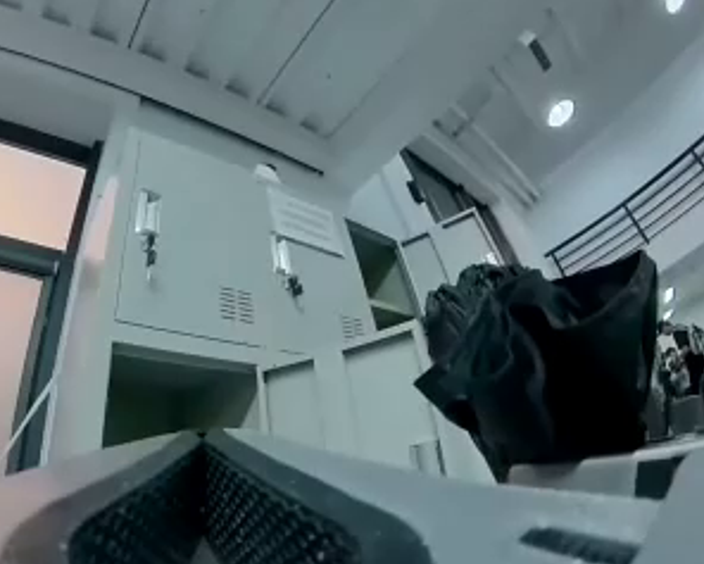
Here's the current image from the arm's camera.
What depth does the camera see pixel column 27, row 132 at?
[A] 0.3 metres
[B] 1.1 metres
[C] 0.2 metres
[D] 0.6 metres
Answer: B
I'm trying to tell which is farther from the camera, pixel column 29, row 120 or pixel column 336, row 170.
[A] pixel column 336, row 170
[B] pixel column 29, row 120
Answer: A
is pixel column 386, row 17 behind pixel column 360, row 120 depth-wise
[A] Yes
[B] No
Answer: B
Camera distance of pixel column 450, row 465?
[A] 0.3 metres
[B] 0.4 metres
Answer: B
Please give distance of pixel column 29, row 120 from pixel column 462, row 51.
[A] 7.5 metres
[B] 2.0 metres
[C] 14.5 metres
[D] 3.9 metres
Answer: B
